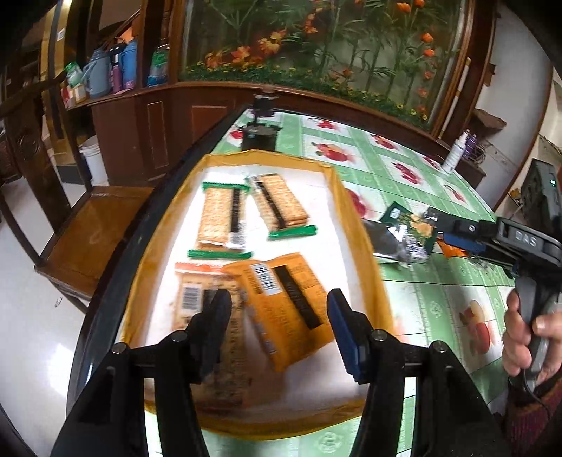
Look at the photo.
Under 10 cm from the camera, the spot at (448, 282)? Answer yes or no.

no

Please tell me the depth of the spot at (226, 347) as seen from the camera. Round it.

approximately 14 cm

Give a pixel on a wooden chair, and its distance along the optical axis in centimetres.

(95, 225), 51 cm

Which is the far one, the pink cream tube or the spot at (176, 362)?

can't see any pink cream tube

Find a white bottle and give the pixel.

(457, 155)

